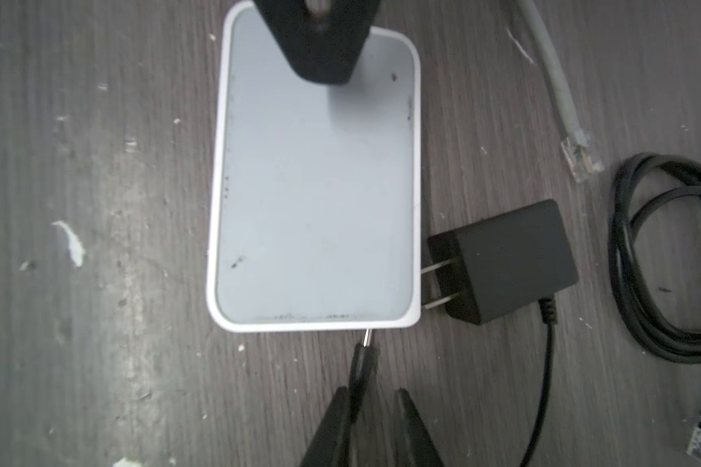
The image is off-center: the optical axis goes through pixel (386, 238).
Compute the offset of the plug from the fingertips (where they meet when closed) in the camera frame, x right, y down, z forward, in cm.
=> (-0.3, -0.6, 2.0)
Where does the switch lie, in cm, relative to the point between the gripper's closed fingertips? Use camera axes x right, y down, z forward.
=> (-1.8, -6.9, -0.1)
